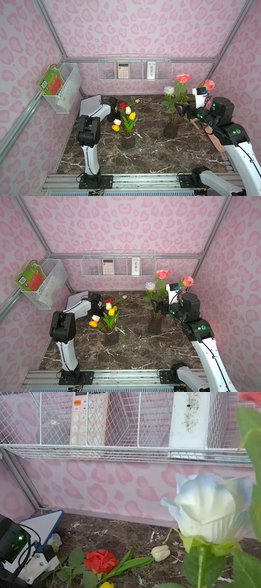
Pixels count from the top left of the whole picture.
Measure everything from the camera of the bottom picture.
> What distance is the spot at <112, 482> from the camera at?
It's 78.6 centimeters away.
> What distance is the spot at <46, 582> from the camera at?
It's 69.1 centimeters away.
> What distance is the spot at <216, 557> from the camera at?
It's 21.6 centimeters away.
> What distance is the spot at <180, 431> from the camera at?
It's 43.9 centimeters away.
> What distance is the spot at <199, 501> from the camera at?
It's 19.6 centimeters away.
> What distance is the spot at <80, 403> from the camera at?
It's 57.3 centimeters away.
